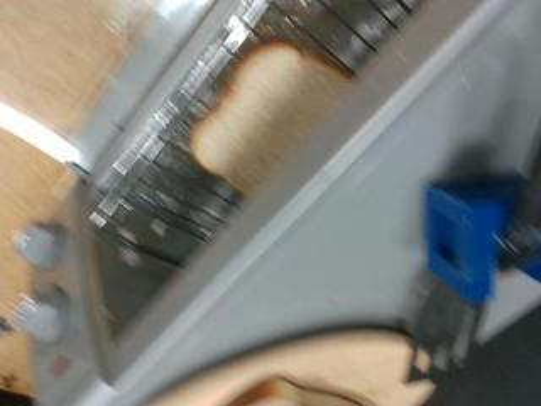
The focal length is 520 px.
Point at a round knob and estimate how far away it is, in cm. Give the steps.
Pixel: (39, 242)
Edges: (16, 246), (63, 246)
Apparent span = 63 − 16 = 47 px
Actual span ≈ 3.7 cm
Depth = focal length × actual span ÷ apparent span = 520 × 3.7 ÷ 47 = 40.9 cm
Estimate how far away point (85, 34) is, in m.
0.41
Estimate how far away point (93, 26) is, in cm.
40.8
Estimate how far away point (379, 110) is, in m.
0.21
